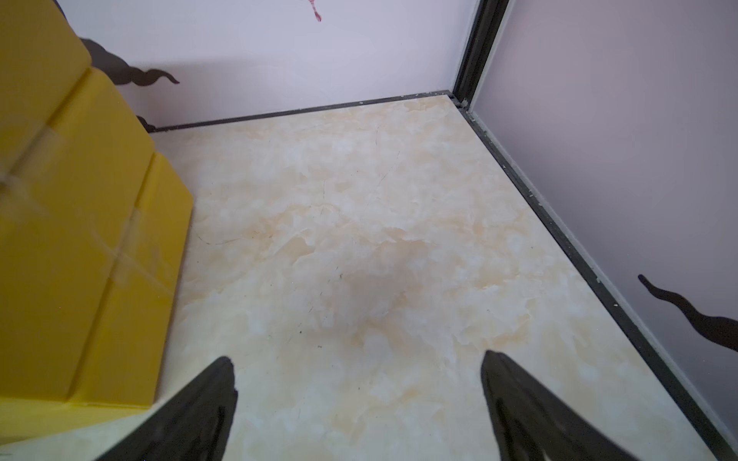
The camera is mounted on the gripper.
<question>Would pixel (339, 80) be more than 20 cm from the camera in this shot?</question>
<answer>Yes</answer>
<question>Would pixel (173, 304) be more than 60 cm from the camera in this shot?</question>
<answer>No</answer>
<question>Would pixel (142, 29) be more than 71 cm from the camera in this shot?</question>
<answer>No</answer>
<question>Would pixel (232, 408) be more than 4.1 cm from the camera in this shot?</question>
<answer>Yes</answer>
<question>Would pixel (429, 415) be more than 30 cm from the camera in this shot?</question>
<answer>No</answer>
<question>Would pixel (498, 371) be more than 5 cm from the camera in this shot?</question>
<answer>Yes</answer>
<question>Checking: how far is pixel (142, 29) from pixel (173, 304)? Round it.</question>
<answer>It's about 35 cm.</answer>
